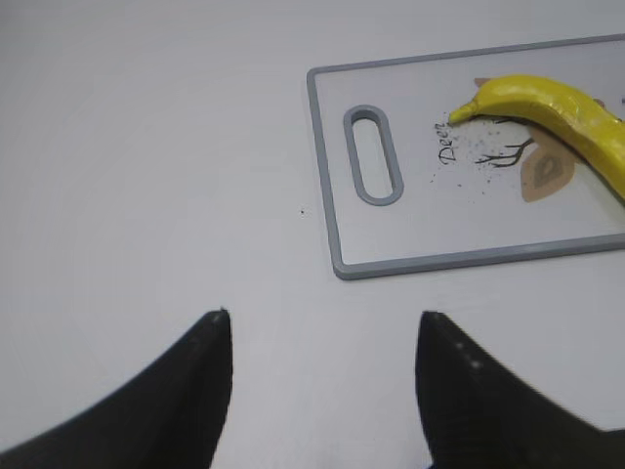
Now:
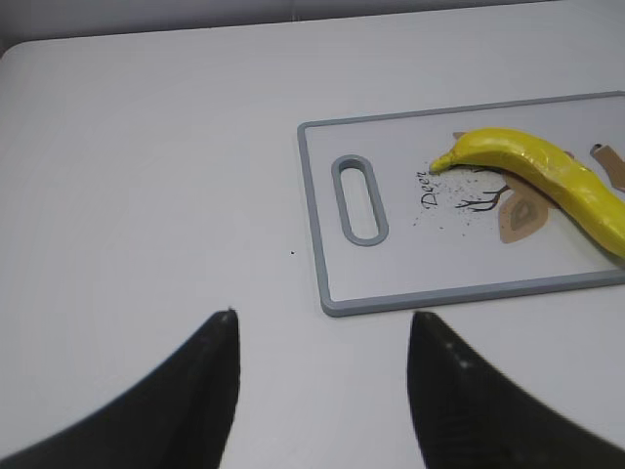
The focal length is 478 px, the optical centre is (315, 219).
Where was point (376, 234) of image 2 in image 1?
[390, 192]
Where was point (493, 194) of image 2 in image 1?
[516, 148]
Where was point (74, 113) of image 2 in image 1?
[69, 59]
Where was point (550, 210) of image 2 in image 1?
[576, 165]
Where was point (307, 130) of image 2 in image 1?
[316, 77]
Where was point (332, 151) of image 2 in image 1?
[344, 101]
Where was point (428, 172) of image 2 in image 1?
[447, 124]
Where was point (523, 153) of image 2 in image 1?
[552, 104]
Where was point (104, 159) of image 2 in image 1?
[103, 110]
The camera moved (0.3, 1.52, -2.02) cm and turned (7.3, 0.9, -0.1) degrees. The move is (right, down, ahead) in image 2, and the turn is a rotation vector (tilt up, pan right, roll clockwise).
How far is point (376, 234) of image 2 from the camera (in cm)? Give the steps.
Same point in image 1: (390, 192)
Lens distortion: small
Corrected for the turn = (390, 192) rotated by (-7.3, -0.9, 0.1) degrees = (382, 253)
Shift in y = 253 - 234 = 19 px
Pixels from centre = 253 - 219 = 34 px
Depth = (focal length * move down - pixels from centre * move ahead) / shift = (478 * 1.52 - 34 * (-2.02)) / 19 = (726.56 - (-68.68)) / 19 = 795.24 / 19 = 41.9 cm
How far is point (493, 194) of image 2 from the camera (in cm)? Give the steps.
Same point in image 1: (516, 148)
Lens distortion: small
Corrected for the turn = (516, 148) rotated by (-7.3, -0.9, 0.1) degrees = (505, 210)
Shift in y = 210 - 194 = 16 px
Pixels from centre = 210 - 219 = -9 px
Depth = (focal length * move down - pixels from centre * move ahead) / shift = (478 * 1.52 - (-9) * (-2.02)) / 16 = (726.56 - 18.18) / 16 = 708.38 / 16 = 44.3 cm
